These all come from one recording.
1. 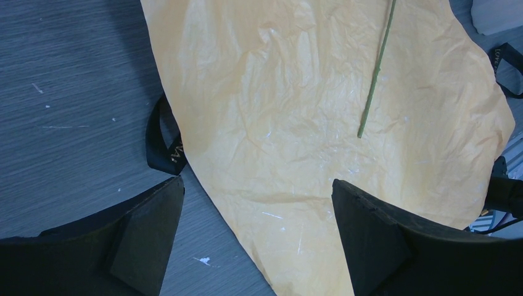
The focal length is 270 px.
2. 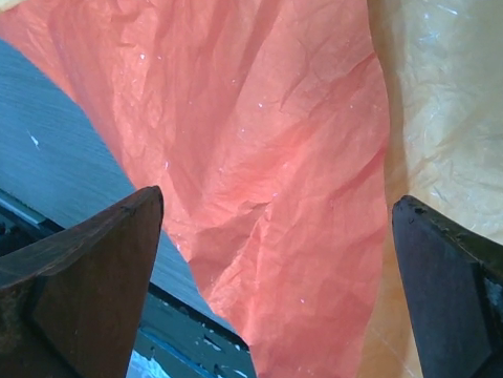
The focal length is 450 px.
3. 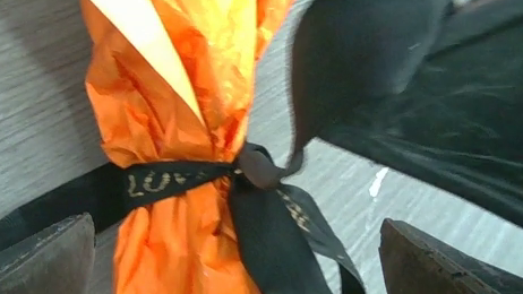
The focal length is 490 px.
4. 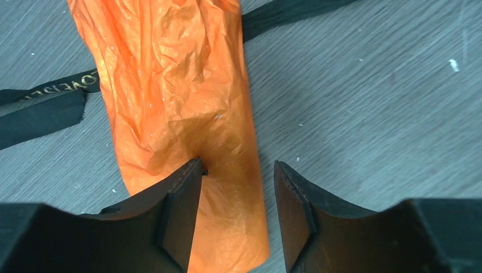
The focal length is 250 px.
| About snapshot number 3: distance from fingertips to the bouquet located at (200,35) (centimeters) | 6.5 |
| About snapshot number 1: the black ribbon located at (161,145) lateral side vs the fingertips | left |
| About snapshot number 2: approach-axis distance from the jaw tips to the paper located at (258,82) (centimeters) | 6.9 |
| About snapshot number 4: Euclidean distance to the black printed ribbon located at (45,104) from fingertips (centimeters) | 16.4 |
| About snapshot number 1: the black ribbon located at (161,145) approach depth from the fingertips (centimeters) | 9.9 |
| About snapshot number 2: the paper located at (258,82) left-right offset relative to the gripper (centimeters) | left 0.9 |
